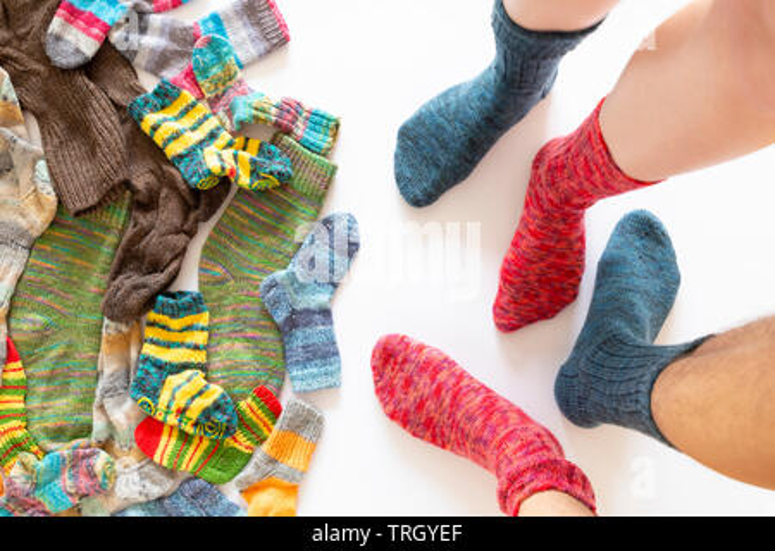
- Give me the range from the camera to the red sock near x=557, y=226. Measure in m. No need to be exact. Reply in plain English.
- From where the picture was taken, the red sock near x=557, y=226 is about 0.88 m away.
- Give me the range from the camera to the knitted wool sock near x=245, y=269. Measure in m. No need to be exact. Reply in plain English.
- From where the picture was taken, the knitted wool sock near x=245, y=269 is about 0.98 m away.
- Give me the range from the camera to the spot at x=484, y=295. Measure in m. No need to be exact. Reply in plain English.
- From where the picture was taken, the spot at x=484, y=295 is about 0.97 m away.
- Give me the range from the camera to the spot at x=7, y=222. Measure in m. No need to be exact. Reply in plain English.
- From where the picture was taken, the spot at x=7, y=222 is about 0.95 m away.
- Give me the range from the camera to the spot at x=667, y=272. Measure in m. No need to be exact. Reply in plain English.
- From where the picture was taken, the spot at x=667, y=272 is about 0.96 m away.
- Give me the range from the camera to the spot at x=436, y=276. Measure in m. No need to be exact. Reply in plain English.
- From where the picture was taken, the spot at x=436, y=276 is about 0.97 m away.
